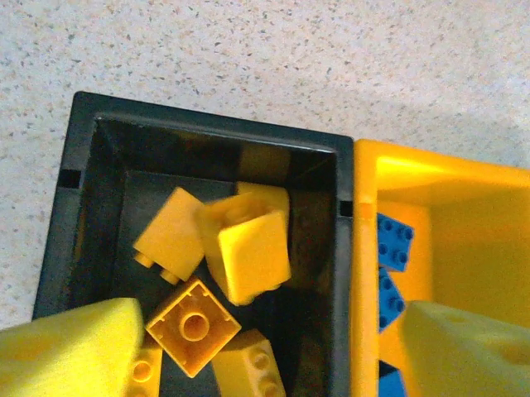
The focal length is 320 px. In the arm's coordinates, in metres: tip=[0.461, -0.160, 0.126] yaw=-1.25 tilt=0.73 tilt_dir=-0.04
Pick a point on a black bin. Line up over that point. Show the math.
Black bin: pixel (83, 165)
Spot straight below the gripper: (231, 296)
Offset right in the picture ~ -0.061 m
Offset up in the picture ~ 0.050 m
Picture right, in the arm's axes = (cos(yaw), sin(yaw)) = (cos(-1.25), sin(-1.25)) = (0.315, -0.949)
Picture up, in the arm's axes = (-sin(yaw), cos(yaw)) = (0.949, 0.315)
Move = offset right * picture right + offset up * picture up = -0.061 * (0.315, -0.949) + 0.050 * (0.949, 0.315) = (0.028, 0.074) m
Target = tip + move = (0.461, -0.160) + (0.028, 0.074) = (0.489, -0.086) m
Length of the move = sqrt(0.028**2 + 0.074**2) = 0.079 m
Lined up before moving (within 0.02 m)? 0.079 >= 0.02, so no
